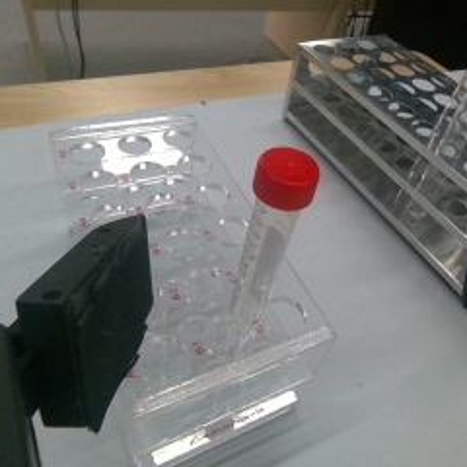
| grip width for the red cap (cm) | 2.1 |
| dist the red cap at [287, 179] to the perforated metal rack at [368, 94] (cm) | 20.2 |
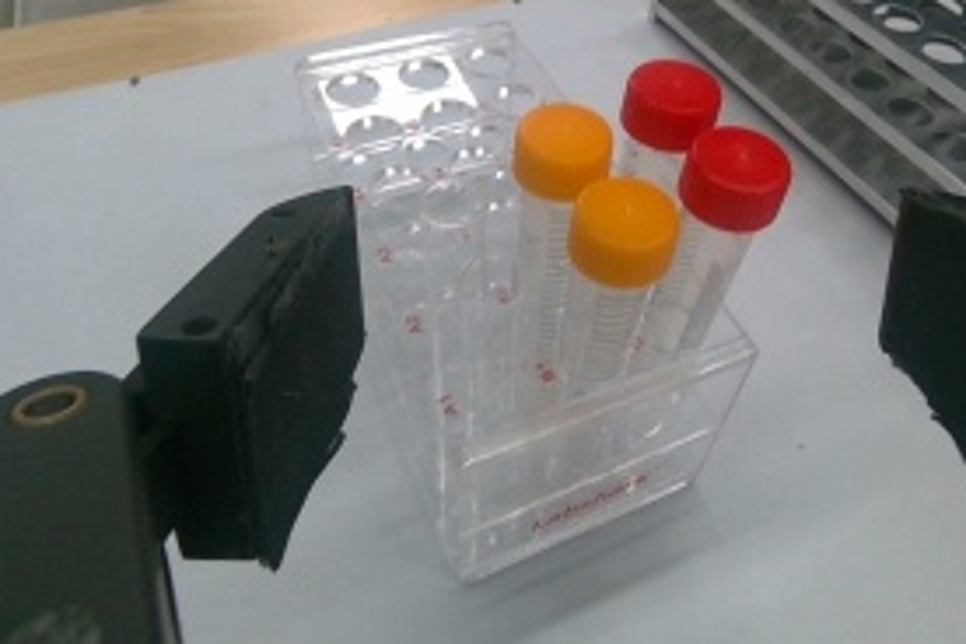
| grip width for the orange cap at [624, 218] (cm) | 2.0 |
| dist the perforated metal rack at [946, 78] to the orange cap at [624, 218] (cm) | 18.8 |
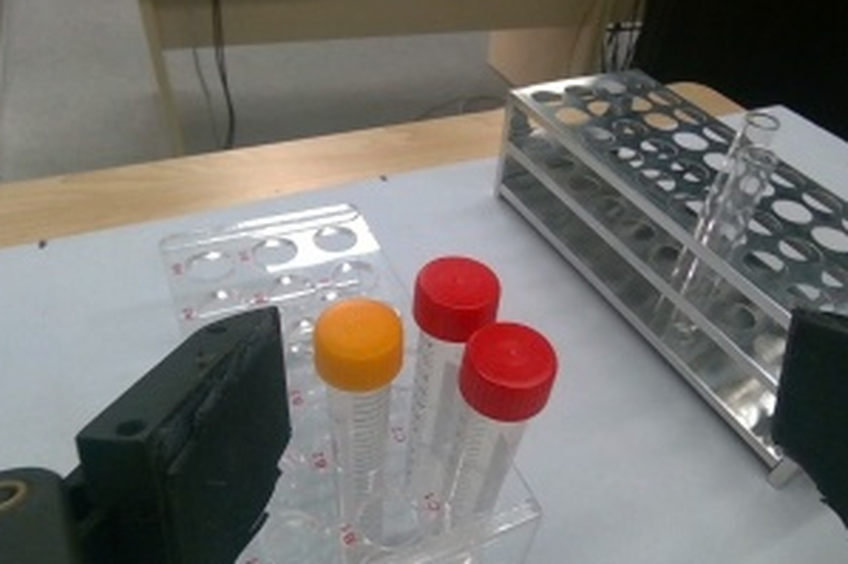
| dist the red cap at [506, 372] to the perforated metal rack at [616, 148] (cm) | 22.7 |
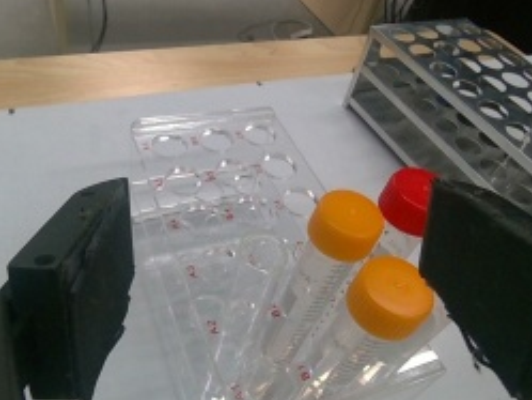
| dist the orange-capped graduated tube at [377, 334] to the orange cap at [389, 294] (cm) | 1.2 |
